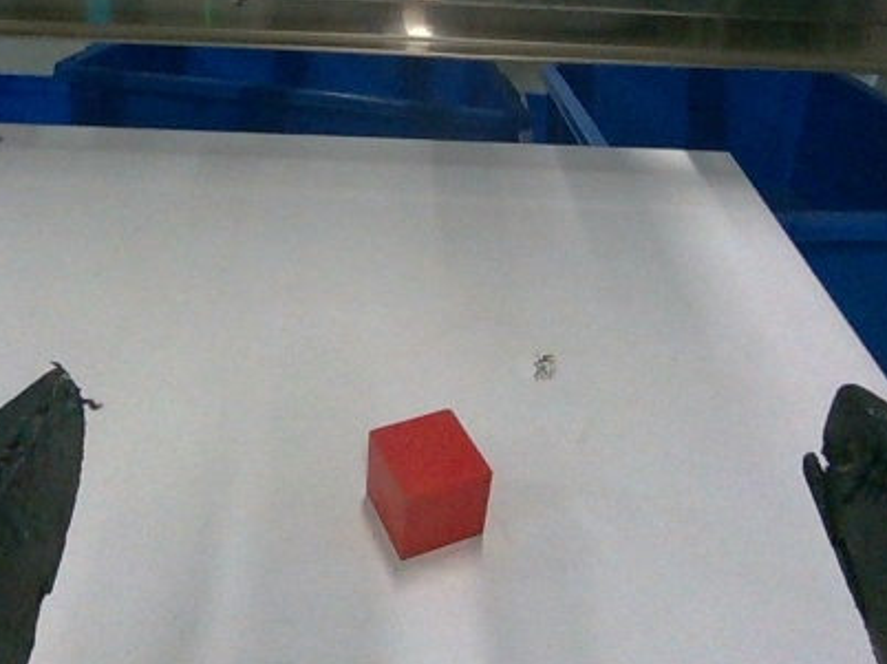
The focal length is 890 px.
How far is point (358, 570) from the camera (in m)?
0.319
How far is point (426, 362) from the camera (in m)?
0.421
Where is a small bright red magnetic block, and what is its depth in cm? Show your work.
Pixel: (431, 482)
Endpoints: (409, 420), (449, 546)
Span in pixels = √((449 − 409)² + (546 − 420)²) = 132 px
Actual span ≈ 4.8 cm
Depth = focal length × actual span ÷ span in pixels = 890 × 4.8 ÷ 132 = 32.4 cm
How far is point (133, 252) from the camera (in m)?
0.494
